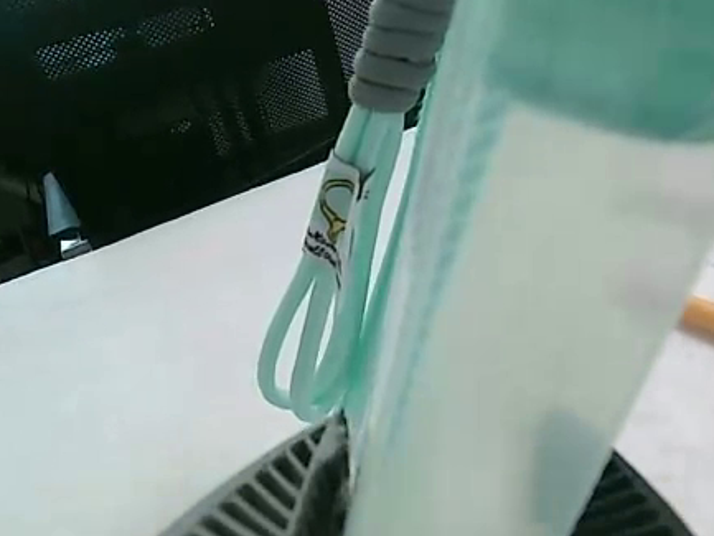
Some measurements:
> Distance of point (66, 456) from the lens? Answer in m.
0.328 m.
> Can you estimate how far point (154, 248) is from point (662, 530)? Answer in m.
0.393 m.
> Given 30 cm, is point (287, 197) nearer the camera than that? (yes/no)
No.
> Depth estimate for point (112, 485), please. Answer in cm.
30.6 cm.
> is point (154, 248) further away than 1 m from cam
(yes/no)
No.
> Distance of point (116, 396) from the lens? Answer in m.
0.350 m.
